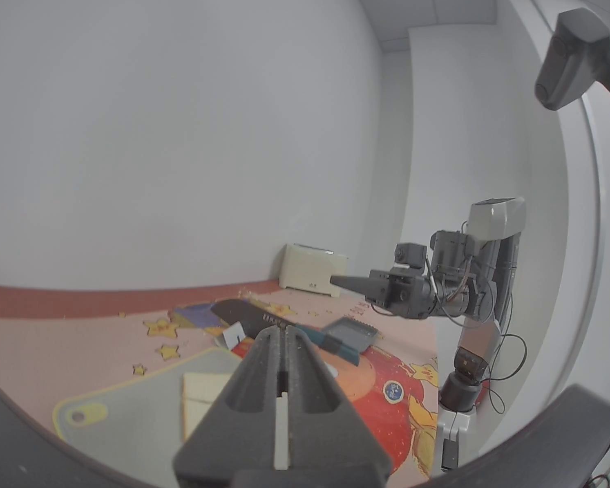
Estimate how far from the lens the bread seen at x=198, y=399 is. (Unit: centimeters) 19.8 cm
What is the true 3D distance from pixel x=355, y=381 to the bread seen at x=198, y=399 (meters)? 0.237 m
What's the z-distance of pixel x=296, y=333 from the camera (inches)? 3.2 in
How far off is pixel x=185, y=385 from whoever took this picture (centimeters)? 20.5 cm
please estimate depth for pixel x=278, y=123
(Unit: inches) 26.6 in
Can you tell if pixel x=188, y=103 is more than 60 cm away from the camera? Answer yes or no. No
